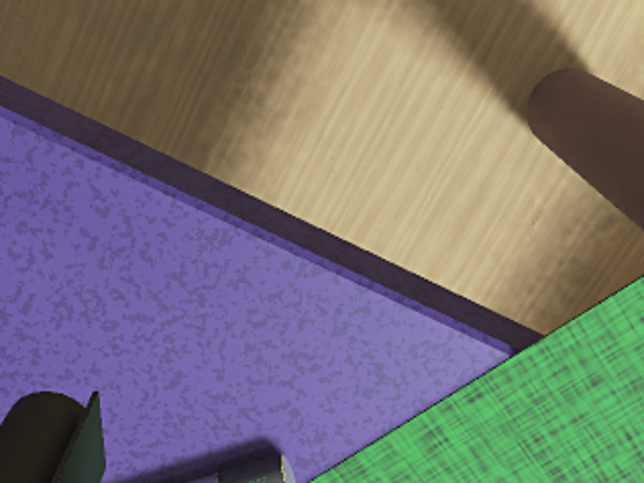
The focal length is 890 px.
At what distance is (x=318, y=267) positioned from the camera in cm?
23.6

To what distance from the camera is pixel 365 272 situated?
244mm

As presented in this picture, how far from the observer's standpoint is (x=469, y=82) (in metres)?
1.028

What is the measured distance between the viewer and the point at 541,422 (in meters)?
0.253

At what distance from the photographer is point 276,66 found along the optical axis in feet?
3.325

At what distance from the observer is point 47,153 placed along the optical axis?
0.223 meters

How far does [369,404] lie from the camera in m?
0.250
